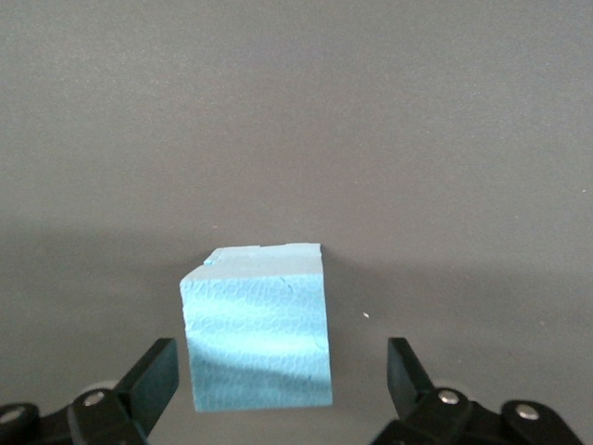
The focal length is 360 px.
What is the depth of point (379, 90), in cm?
19.4
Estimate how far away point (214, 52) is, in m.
0.19
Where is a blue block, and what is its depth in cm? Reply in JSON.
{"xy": [254, 301], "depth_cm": 14.5}
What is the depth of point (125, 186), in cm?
20.0
